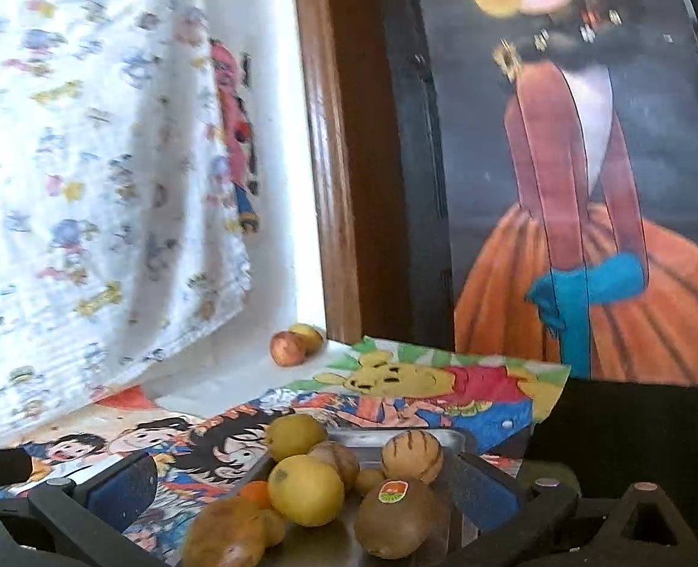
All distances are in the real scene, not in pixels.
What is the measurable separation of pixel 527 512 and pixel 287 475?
25.5 centimetres

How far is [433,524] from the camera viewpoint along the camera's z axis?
0.265 metres

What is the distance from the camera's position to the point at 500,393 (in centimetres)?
56.9

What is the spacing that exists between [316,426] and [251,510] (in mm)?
147

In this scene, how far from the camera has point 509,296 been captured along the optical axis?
0.891 metres

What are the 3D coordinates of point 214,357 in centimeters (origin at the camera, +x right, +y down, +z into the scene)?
(-22.1, 12.0, 72.1)

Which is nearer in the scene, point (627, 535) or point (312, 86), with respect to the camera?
point (627, 535)

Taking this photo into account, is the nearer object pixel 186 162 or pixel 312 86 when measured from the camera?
pixel 186 162

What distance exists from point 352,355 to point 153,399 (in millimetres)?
338

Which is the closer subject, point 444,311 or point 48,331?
point 48,331

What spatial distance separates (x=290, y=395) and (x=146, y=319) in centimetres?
23.0

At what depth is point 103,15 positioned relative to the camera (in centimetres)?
51.3

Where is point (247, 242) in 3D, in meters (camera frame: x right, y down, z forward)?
(-0.177, -0.074, 0.790)

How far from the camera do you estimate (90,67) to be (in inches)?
19.73

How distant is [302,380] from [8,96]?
590 mm

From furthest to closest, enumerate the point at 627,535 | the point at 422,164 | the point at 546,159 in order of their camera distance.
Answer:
the point at 422,164 > the point at 546,159 > the point at 627,535

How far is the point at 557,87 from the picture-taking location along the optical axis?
30.59 inches

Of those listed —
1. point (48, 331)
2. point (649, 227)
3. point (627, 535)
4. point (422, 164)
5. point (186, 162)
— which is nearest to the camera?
point (627, 535)

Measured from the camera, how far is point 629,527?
6.5 cm

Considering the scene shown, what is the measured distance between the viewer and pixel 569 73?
2.492 feet

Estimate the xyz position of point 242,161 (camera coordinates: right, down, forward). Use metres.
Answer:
(-0.183, -0.219, 0.769)

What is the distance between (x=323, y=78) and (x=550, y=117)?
0.443 m

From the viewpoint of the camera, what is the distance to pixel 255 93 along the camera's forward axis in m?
0.801
